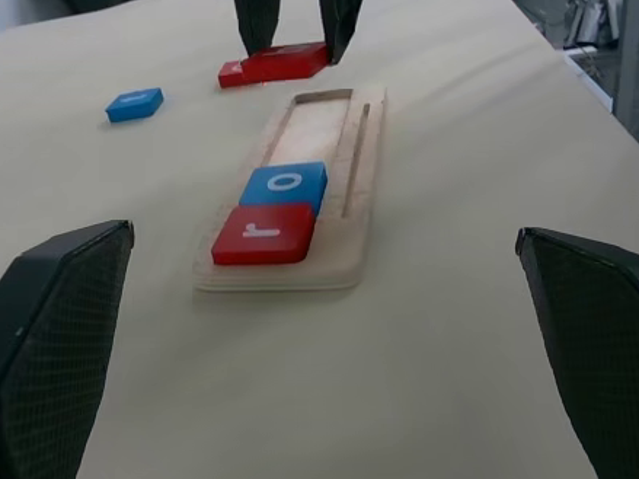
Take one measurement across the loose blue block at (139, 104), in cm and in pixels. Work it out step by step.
Actual size ~ 3.9 cm
Edge pixels: (105, 111), (164, 99)
Apparent size = sqrt((164 - 105)**2 + (111 - 99)**2) = 60 px
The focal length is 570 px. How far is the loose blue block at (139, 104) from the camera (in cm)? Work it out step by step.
Depth = focal length * actual size / apparent size = 570 * 3.9 / 60 = 37.0 cm
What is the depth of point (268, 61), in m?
0.289
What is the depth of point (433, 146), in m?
0.262
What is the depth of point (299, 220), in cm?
20.6
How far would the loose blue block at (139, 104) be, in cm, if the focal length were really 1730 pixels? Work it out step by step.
Depth = focal length * actual size / apparent size = 1730 * 3.9 / 60 = 112.5 cm
